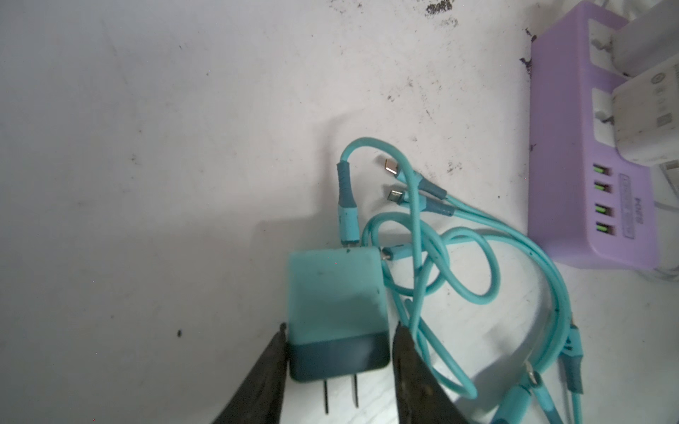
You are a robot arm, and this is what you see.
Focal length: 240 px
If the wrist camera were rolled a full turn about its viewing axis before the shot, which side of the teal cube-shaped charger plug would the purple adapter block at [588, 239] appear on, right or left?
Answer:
right
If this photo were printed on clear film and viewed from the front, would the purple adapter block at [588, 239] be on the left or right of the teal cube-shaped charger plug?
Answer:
right
